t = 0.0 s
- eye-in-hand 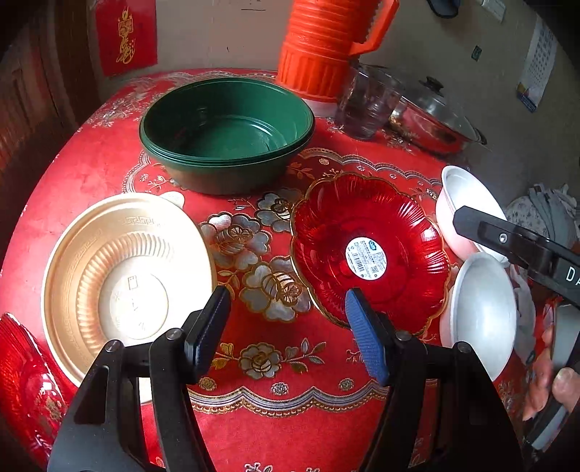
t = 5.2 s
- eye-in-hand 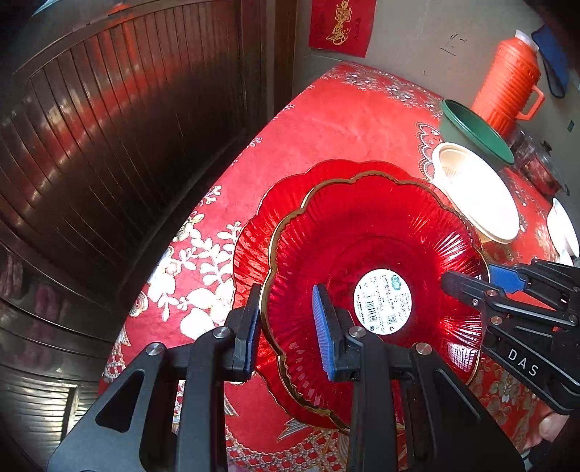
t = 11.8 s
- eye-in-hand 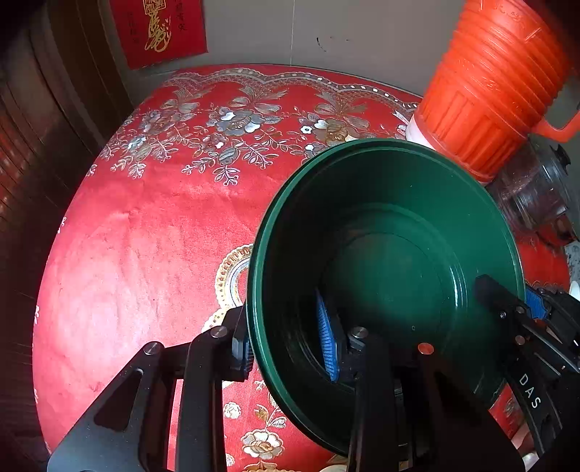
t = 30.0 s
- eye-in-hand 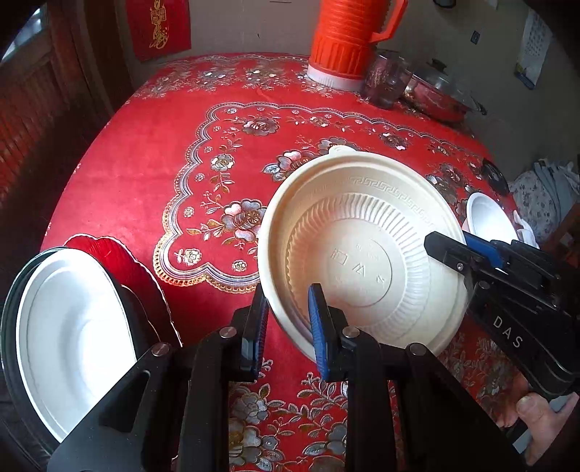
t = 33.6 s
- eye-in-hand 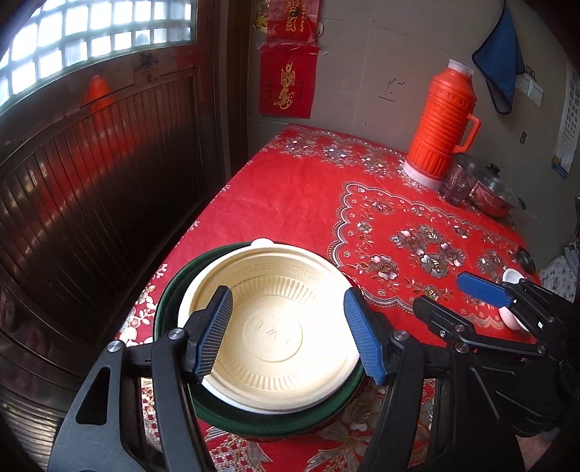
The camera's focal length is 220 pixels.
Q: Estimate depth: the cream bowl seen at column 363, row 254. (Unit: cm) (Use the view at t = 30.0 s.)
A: Approximately 16.4 cm.
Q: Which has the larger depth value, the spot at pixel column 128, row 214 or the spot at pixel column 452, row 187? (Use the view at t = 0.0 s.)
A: Farther: the spot at pixel column 452, row 187
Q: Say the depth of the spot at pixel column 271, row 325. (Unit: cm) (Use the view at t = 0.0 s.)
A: It's roughly 15.6 cm from the lens.
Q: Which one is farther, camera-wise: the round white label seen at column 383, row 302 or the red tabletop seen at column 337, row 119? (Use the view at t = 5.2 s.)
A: the red tabletop
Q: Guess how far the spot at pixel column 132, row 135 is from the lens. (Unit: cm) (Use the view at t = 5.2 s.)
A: About 27.5 cm.
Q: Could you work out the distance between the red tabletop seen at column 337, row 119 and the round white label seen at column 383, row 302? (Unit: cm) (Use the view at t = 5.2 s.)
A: Just about 26.7 cm.
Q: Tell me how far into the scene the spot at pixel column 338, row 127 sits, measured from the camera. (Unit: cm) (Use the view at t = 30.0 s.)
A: Estimated at 28.6 cm.
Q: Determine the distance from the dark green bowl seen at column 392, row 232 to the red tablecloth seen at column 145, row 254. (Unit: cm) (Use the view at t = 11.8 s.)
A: The distance is about 18.5 cm.
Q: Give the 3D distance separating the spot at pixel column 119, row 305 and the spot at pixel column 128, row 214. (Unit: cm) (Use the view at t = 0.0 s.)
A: 7.4 cm or so.
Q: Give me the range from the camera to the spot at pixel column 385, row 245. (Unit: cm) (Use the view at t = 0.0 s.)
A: 20.8 cm.
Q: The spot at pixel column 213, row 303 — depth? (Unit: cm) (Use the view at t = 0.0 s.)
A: That's 9.5 cm.
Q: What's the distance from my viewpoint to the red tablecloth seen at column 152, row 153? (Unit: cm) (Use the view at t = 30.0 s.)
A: The camera is 23.4 cm from the red tablecloth seen at column 152, row 153.
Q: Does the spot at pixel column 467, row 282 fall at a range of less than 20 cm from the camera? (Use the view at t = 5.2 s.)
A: yes
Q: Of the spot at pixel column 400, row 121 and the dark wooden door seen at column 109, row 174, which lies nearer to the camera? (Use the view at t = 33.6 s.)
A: I'd say the dark wooden door seen at column 109, row 174.
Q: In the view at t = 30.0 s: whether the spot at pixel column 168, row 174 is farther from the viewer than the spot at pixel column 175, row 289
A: yes
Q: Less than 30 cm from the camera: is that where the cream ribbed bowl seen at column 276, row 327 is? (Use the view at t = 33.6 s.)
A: yes
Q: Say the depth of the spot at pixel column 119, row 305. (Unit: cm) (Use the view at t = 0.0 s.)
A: It's roughly 13.6 cm from the lens.
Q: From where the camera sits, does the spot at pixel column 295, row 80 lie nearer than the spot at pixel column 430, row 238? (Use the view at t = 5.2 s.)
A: no
